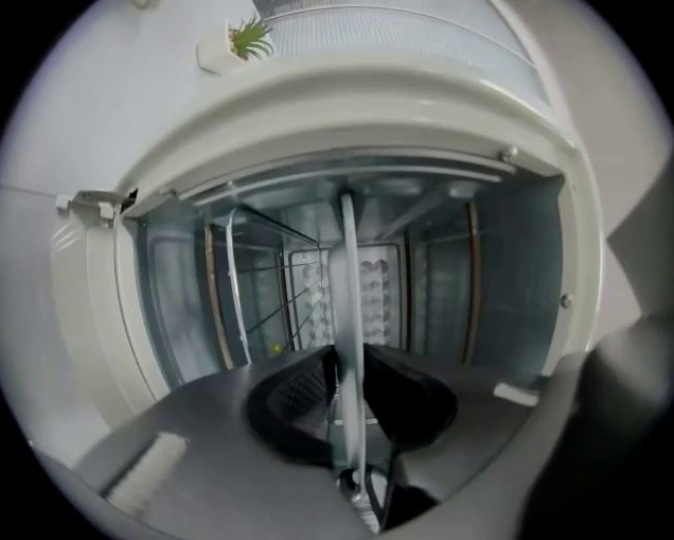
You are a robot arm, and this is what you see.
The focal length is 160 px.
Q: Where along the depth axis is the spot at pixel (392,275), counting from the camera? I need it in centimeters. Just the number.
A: 26.0
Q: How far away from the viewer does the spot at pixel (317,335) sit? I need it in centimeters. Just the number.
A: 29.2
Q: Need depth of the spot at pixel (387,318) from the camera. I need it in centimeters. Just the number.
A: 26.9
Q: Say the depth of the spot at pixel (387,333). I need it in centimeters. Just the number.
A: 27.1
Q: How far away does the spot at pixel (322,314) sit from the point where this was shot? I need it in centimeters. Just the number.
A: 28.8
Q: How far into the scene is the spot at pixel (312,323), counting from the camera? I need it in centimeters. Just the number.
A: 28.9
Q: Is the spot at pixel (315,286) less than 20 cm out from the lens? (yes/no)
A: No.
